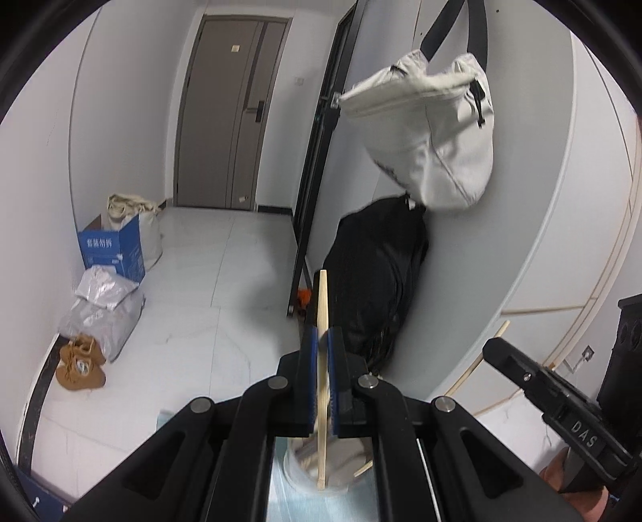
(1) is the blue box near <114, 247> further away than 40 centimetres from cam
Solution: yes
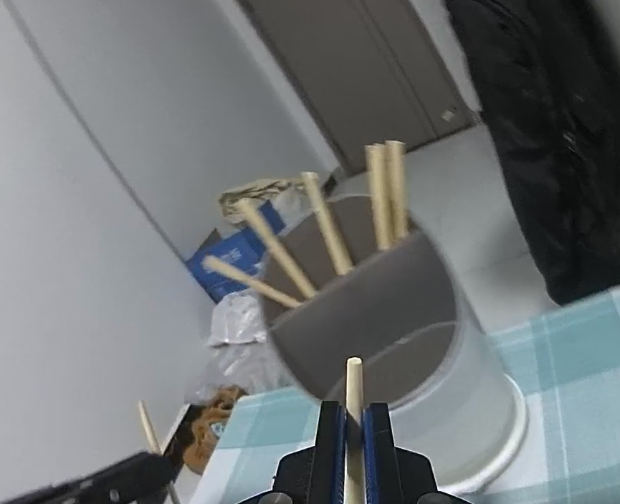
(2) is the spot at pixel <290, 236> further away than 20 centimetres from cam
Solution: yes
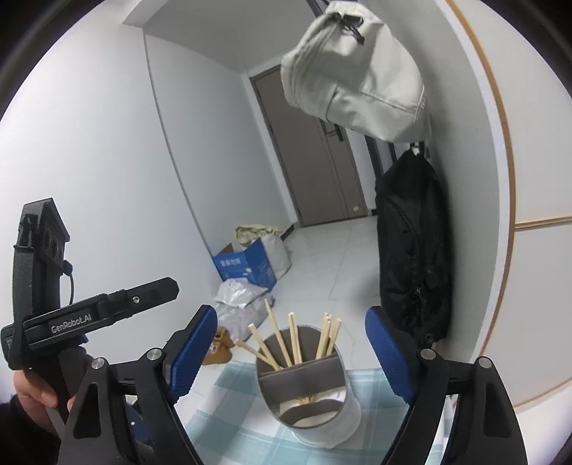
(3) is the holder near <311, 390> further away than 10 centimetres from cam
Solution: yes
